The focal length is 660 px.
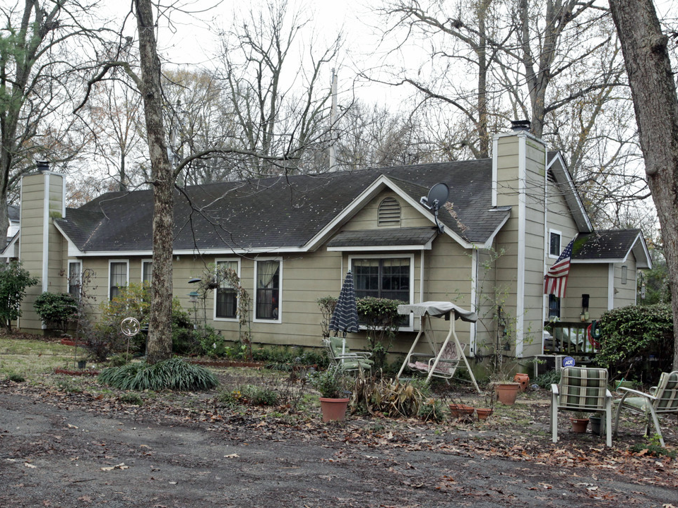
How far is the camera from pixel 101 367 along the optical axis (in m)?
13.3

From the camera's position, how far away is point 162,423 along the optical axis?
8.46 metres

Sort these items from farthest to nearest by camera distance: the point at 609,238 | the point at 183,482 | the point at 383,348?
the point at 609,238, the point at 383,348, the point at 183,482

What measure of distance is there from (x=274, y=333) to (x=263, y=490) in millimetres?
10939

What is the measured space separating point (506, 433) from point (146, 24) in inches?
349

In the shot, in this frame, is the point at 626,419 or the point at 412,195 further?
the point at 412,195

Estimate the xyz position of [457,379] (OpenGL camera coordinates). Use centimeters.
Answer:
(241, -257, -1350)

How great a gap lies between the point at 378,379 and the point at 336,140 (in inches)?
185

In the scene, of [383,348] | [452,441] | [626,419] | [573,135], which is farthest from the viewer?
[573,135]

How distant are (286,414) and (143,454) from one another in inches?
109

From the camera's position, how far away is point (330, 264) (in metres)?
15.6

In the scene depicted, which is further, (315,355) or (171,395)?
(315,355)

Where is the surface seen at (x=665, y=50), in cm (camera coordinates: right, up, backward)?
(466, 291, -951)

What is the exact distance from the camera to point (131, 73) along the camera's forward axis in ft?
37.9

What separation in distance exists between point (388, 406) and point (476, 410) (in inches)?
48.7

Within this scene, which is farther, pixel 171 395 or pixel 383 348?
pixel 383 348

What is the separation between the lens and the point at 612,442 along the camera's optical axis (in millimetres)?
8021

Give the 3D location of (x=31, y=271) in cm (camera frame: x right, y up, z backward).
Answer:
(-957, -56, -2042)

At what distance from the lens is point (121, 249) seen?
18.8 m

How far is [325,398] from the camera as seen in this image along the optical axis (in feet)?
28.6

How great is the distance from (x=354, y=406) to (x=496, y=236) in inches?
253

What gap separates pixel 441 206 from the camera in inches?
546

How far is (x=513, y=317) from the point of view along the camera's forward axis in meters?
14.0
